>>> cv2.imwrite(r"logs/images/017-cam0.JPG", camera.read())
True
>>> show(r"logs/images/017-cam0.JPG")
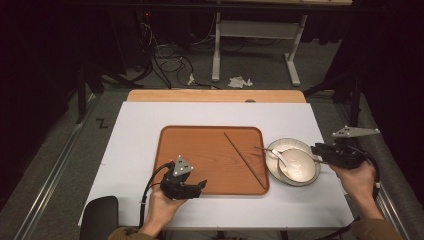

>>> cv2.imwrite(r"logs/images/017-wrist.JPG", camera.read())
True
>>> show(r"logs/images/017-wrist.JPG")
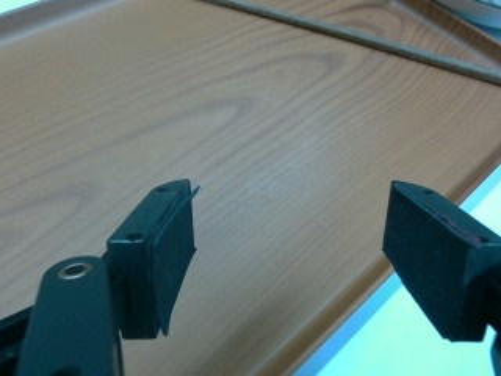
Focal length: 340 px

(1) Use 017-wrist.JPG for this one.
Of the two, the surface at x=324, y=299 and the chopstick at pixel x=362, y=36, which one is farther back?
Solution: chopstick at pixel x=362, y=36
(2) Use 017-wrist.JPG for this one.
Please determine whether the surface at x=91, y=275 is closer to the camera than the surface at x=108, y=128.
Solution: yep
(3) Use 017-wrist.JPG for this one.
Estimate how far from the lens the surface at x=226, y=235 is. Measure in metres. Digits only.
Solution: 0.164
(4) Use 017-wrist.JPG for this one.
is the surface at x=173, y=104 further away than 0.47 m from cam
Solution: nope
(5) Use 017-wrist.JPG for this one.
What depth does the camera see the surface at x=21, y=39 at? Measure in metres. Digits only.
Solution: 0.222
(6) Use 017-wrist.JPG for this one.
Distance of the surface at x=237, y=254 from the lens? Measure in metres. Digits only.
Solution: 0.159
